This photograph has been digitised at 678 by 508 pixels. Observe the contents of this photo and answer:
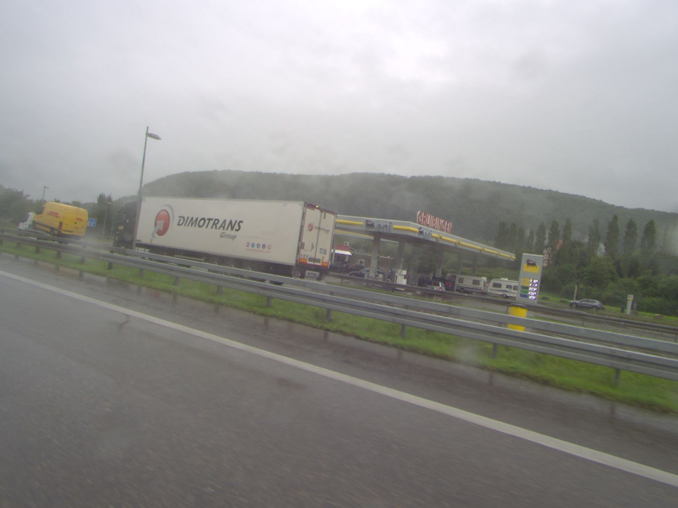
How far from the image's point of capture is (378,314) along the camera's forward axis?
897 centimetres

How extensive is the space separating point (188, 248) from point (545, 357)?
20.8 m

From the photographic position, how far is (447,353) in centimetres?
772

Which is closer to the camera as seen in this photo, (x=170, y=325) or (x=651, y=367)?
(x=651, y=367)

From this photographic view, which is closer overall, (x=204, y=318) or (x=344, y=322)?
(x=204, y=318)

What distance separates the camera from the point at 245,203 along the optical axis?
21936 millimetres

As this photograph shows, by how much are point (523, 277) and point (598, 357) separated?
38.8 m

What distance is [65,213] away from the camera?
110 ft

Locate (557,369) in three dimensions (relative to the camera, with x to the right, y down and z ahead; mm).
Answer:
(3894, 1981, 7202)

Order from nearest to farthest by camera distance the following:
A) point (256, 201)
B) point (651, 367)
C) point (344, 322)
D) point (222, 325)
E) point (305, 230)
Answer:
point (651, 367) < point (222, 325) < point (344, 322) < point (305, 230) < point (256, 201)

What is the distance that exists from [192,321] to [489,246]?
49.4m

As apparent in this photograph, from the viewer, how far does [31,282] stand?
35.9ft

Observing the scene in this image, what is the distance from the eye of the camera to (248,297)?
548 inches

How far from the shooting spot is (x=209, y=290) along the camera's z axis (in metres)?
12.8

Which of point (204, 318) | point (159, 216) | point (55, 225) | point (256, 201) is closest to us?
point (204, 318)

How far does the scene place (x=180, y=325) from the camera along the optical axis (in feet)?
25.3

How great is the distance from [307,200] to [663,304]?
280ft

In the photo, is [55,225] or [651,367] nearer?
[651,367]

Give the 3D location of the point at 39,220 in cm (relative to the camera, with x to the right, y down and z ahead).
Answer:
(-2466, -266, 3612)

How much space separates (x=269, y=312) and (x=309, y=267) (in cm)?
967

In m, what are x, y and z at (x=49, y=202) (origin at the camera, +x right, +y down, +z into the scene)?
(-23.51, -4.01, 35.69)

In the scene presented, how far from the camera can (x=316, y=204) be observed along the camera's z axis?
65.9 ft

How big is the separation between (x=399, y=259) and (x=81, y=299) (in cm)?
3663
